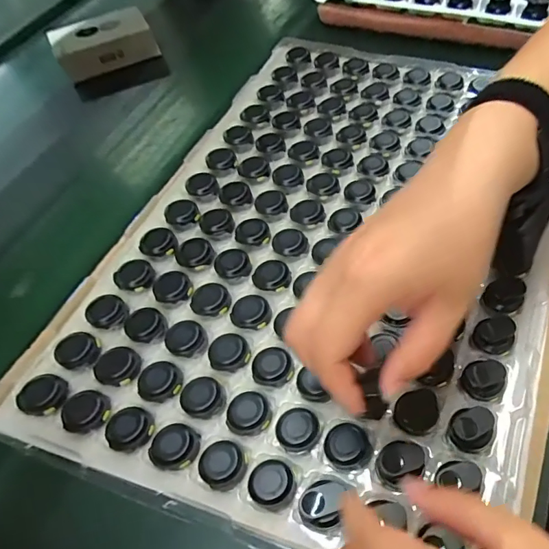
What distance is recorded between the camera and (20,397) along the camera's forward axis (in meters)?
0.347

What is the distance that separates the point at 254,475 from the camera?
10.79 inches

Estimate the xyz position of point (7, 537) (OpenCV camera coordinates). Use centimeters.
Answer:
(-16.5, 16.9, 29.8)

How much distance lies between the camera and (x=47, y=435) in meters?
0.327

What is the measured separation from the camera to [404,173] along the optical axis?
0.417m

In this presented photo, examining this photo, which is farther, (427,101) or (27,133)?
(27,133)

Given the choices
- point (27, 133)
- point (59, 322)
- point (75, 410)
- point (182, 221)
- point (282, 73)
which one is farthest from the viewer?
point (27, 133)

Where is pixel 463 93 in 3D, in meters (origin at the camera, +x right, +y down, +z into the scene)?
(0.206, -0.191, 0.470)

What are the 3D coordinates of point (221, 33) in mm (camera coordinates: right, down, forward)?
(-64, -347, 739)

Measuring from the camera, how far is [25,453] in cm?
32.7

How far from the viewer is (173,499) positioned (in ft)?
0.927

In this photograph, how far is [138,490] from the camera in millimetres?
294

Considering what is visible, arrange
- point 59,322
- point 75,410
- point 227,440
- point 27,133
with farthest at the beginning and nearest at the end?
point 27,133, point 59,322, point 75,410, point 227,440

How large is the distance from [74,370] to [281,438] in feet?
0.547

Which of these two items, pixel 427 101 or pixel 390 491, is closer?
pixel 390 491

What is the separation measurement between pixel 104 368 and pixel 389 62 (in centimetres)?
44.3

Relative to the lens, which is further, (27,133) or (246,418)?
(27,133)

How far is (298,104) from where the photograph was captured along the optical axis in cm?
51.0

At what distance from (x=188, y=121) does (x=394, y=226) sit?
47.0 cm

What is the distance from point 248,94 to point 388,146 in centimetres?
17.6

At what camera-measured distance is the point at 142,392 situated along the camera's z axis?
0.331m

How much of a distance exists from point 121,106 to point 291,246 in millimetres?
375

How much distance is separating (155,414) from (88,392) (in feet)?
0.177
